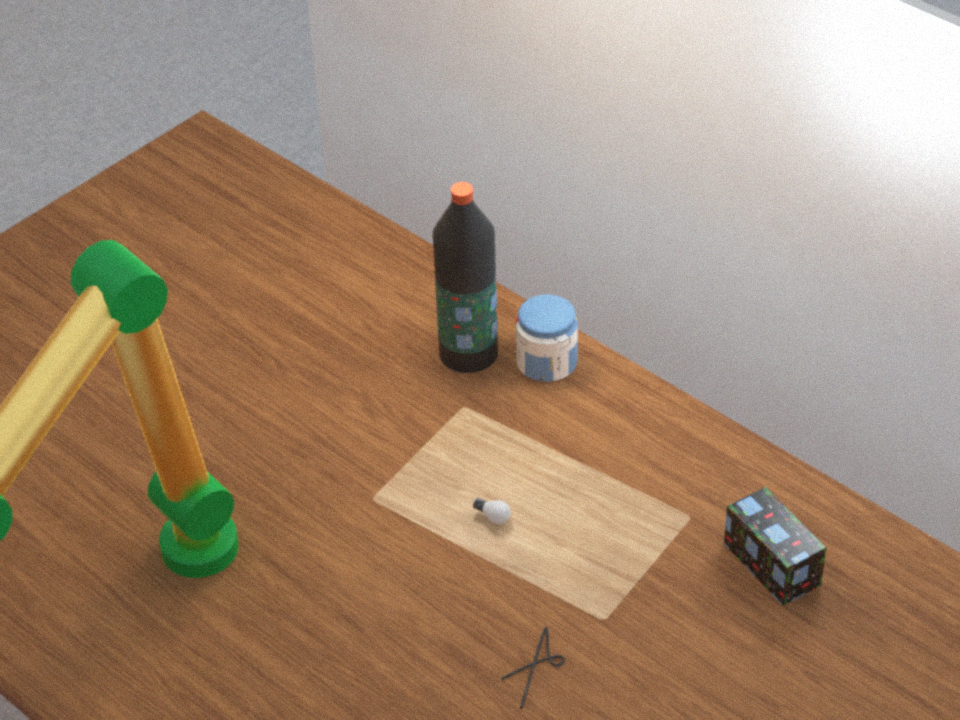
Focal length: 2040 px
What's the distance from my viewpoint to the jar at [546, 338]? No need to be exact. Use a full sentence.
The camera is separated from the jar at [546, 338] by 292 cm.
What distance is the bulb at [493, 510] from the camera at? No need to be exact. Use a full sentence.
Seen from the camera, the bulb at [493, 510] lies at a depth of 276 cm.
Depth reading at the bottle at [465, 284]? No need to be exact. Use a full sentence.
From the lens, the bottle at [465, 284] is about 287 cm away.
Please report the distance between the lens and the surface at [733, 528]. No need to be exact. Use a full sentence.
The camera's distance to the surface at [733, 528] comes out to 270 cm.
Estimate how far the surface at [471, 233] lies from the bulb at [493, 510] in the physical scene. No need to be exact. Use a full sentence.
In the real scene, the bulb at [493, 510] and the surface at [471, 233] are separated by 39 cm, point to point.
Estimate depth: the surface at [471, 233]. No need to be exact. Tell me briefly.
The camera depth at the surface at [471, 233] is 283 cm.
Give me the depth of the surface at [380, 367]. No need to be exact. Use a full sentence.
Measured from the camera, the surface at [380, 367] is 301 cm away.
How much depth separates the surface at [42, 435] from the surface at [446, 468]? No need to be exact. Use a full sentence.
The front-to-back separation from the surface at [42, 435] back to the surface at [446, 468] is 56 cm.
